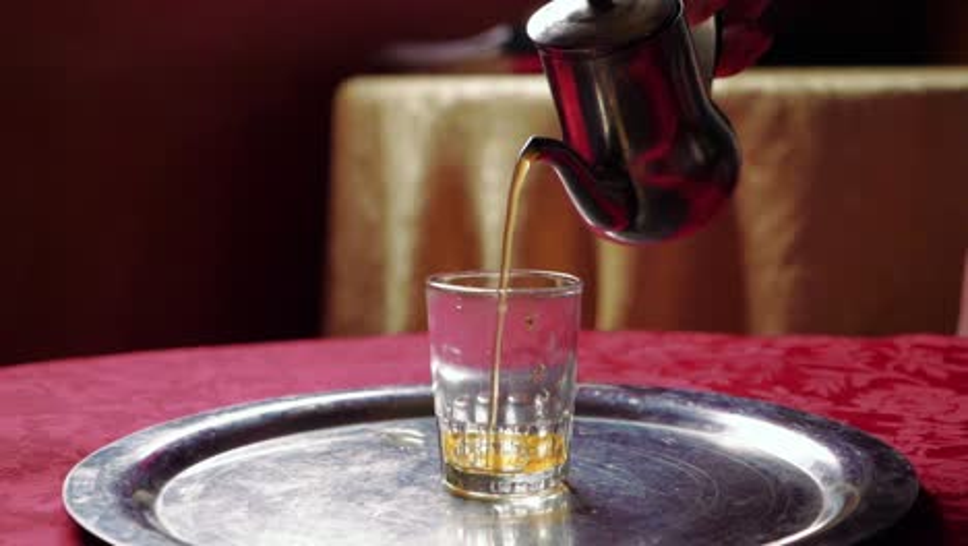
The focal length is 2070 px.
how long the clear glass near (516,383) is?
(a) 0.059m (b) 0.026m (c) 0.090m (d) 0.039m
c

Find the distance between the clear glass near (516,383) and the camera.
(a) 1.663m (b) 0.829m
b

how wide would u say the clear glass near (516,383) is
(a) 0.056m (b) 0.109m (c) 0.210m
a

